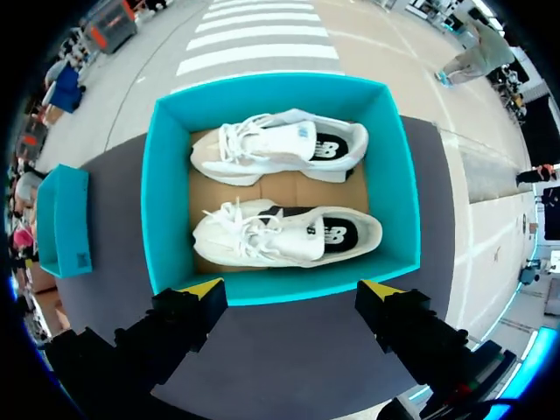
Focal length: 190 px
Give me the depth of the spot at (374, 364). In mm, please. 345 millimetres
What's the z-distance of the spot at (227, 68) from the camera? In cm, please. 99.8 centimetres
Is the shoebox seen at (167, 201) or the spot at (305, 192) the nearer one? the shoebox seen at (167, 201)
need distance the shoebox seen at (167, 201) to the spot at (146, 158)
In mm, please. 77 millimetres
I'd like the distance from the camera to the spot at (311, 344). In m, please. 0.333 metres
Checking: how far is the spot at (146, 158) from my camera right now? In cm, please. 18.3 centimetres
